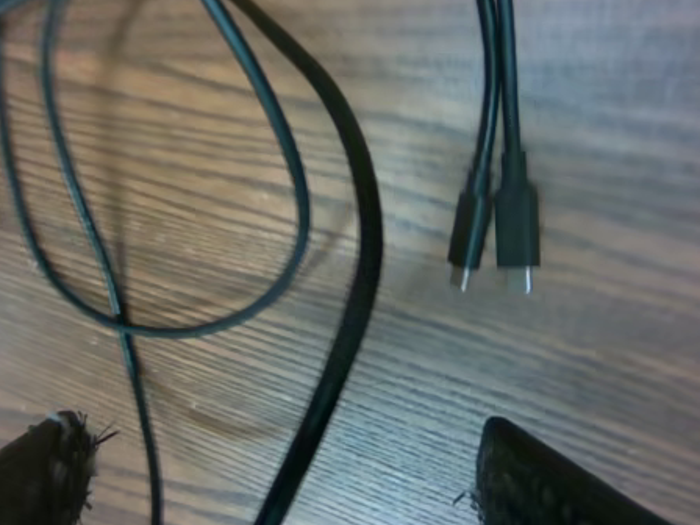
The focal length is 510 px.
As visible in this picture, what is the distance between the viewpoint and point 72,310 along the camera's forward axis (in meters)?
0.214

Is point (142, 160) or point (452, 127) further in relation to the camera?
point (142, 160)

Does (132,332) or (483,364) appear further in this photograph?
(132,332)

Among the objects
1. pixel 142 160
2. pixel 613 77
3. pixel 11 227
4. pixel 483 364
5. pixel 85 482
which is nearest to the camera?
pixel 85 482

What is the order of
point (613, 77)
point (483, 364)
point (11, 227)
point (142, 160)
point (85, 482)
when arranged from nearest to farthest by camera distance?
point (85, 482)
point (613, 77)
point (483, 364)
point (142, 160)
point (11, 227)

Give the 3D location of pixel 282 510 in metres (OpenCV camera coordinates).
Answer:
(-0.028, 0.099, 0.202)

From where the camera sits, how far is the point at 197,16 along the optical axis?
17.6 centimetres

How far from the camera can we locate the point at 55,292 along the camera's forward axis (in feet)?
0.705

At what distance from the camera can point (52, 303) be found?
0.709 feet

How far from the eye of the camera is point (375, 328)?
17.9 centimetres

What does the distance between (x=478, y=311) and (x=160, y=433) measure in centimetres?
14.3

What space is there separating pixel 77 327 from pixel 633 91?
0.224 metres

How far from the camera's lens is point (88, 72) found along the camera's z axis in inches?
7.56

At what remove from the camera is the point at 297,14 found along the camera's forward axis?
0.549ft

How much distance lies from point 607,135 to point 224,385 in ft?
0.514

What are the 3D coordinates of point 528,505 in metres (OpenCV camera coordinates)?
(0.027, 0.038, 0.082)

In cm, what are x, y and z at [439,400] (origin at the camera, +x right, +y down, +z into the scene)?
(3.0, 4.7, 17.7)

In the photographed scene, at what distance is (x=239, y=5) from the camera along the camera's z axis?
0.172m

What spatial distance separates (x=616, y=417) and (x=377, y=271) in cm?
8.5

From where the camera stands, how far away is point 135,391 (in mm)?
212

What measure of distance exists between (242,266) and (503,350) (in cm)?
9.5

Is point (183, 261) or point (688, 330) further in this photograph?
point (183, 261)

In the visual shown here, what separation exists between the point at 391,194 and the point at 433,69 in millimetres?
41
